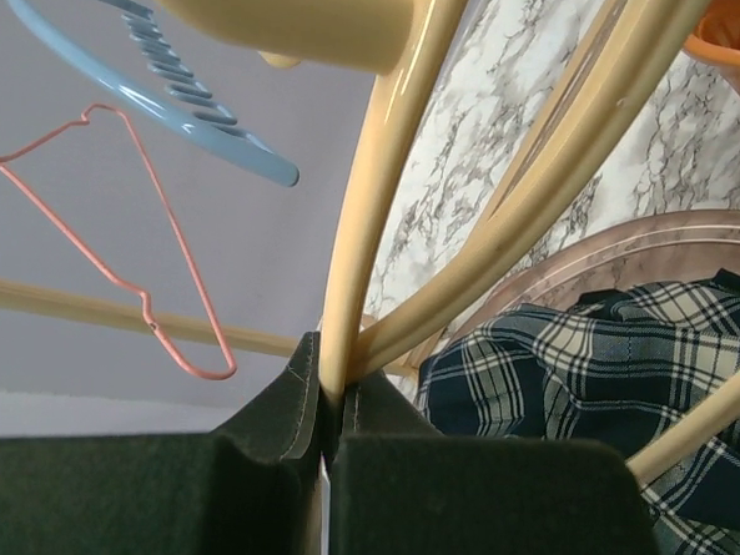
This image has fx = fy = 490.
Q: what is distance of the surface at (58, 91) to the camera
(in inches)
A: 21.7
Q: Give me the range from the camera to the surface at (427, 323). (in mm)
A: 89
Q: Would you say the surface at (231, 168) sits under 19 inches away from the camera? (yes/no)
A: no
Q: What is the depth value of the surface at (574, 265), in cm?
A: 40.9
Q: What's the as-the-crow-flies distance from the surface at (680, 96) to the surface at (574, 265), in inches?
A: 9.2
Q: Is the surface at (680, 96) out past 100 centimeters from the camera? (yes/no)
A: no
